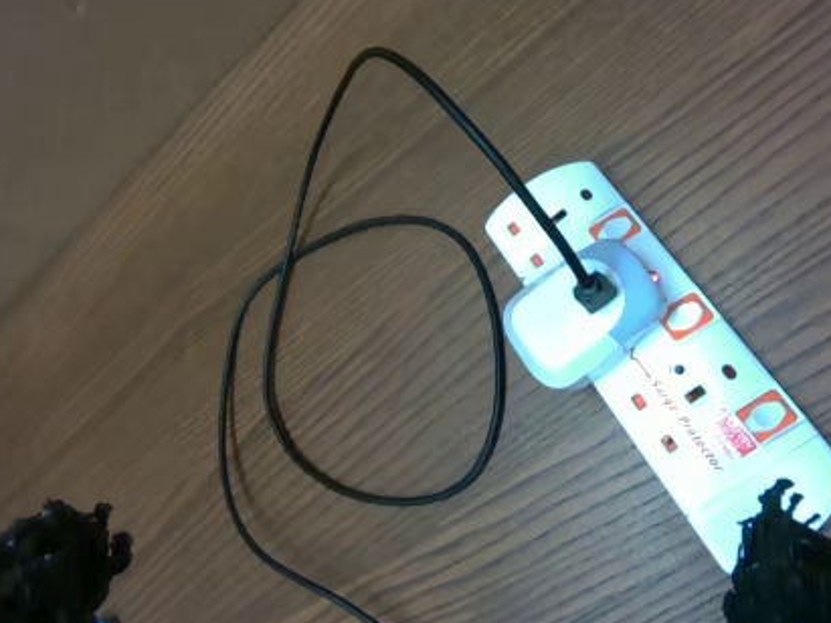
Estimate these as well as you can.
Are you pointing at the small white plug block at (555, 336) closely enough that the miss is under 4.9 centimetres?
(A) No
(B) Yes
A

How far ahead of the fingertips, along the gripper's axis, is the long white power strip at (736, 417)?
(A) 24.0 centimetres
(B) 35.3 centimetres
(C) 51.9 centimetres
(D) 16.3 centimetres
D

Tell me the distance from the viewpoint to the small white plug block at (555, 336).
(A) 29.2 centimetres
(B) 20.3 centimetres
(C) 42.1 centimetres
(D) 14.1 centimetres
A

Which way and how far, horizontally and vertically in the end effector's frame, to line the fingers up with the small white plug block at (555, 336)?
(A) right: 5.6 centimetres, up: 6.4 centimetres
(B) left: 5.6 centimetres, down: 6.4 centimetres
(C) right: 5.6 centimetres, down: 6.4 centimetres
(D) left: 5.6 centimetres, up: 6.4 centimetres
C

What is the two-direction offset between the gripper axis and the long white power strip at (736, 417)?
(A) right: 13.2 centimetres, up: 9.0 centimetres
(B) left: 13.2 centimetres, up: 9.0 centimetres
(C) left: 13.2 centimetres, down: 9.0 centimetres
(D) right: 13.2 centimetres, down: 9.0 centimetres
D

